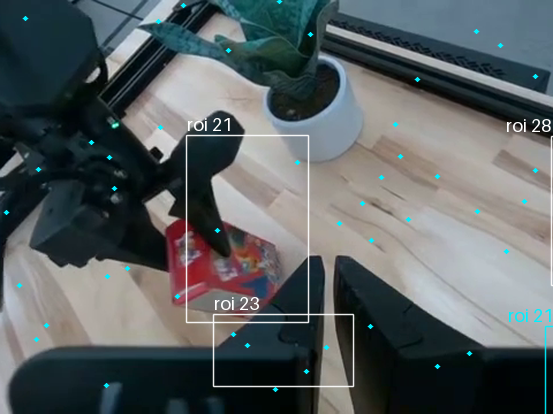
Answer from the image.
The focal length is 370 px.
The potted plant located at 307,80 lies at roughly 15 inches from the camera.
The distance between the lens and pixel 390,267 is 14 inches.
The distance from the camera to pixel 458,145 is 15 inches.
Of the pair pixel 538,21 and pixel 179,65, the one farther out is pixel 538,21.
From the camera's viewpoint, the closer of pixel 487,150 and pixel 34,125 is pixel 34,125.
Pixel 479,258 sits 13 inches from the camera.
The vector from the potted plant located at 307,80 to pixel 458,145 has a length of 7 inches.
